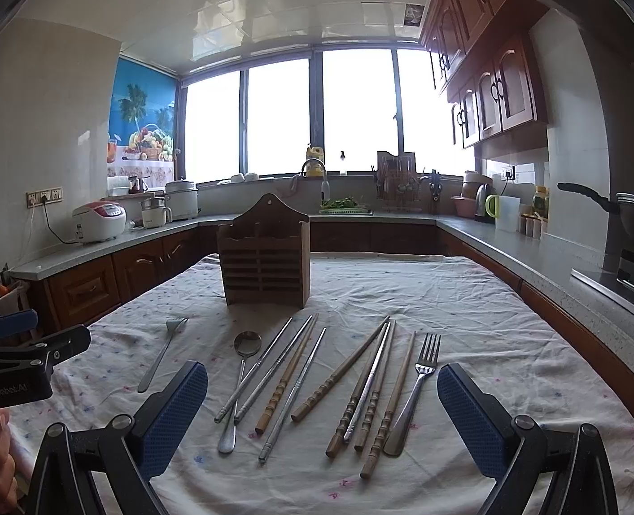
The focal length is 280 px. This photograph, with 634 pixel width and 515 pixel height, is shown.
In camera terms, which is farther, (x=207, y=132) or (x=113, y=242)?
(x=207, y=132)

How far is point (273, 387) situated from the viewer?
0.251 m

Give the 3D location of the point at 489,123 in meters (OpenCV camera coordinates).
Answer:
(0.875, -0.718, 1.101)

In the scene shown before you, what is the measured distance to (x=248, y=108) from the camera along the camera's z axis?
2.169 meters

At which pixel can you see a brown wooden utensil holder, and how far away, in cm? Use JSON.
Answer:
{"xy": [266, 258], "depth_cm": 43.3}

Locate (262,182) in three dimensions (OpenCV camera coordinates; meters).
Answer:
(-0.421, -0.587, 2.079)

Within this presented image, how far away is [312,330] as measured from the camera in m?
0.366

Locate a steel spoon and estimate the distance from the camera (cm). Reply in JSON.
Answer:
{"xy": [247, 343], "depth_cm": 32.1}

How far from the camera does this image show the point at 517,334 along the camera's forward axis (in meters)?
0.304

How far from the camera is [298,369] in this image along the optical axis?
0.912ft

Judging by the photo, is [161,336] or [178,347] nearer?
[178,347]

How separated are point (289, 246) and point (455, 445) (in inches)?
13.58

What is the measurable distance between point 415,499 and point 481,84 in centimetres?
169.5

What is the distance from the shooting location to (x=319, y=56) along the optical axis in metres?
1.917

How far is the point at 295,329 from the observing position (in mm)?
368

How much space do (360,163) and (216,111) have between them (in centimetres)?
142.3

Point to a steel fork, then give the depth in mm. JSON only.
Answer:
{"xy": [160, 357], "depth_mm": 291}

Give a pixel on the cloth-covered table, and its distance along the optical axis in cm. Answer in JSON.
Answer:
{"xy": [517, 334], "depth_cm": 30.4}

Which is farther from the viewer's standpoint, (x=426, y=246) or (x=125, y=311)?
(x=426, y=246)

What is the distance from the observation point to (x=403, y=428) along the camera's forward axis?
0.612 ft

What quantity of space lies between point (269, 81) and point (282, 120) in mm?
424

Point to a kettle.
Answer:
[480, 202]
